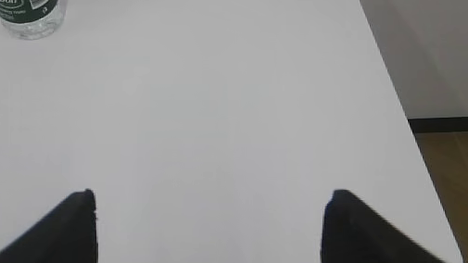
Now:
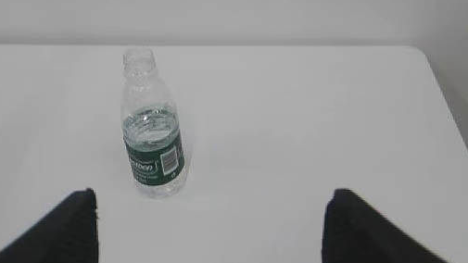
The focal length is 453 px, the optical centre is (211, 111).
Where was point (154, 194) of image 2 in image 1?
[24, 33]
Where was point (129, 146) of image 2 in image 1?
out of view
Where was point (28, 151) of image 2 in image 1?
out of view
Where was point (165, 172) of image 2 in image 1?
[34, 6]
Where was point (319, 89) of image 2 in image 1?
out of view
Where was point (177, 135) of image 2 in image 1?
out of view
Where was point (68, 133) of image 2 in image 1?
out of view
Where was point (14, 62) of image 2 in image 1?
out of view
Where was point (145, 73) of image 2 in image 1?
out of view
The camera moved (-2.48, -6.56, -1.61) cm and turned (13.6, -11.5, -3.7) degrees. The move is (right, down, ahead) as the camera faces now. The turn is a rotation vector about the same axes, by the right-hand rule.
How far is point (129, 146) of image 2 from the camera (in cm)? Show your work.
In image 1: out of view, so can't triangulate
Depth by eye ~ 47.7 cm
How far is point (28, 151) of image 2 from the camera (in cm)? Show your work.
In image 1: out of view, so can't triangulate
Depth by eye ~ 58.1 cm
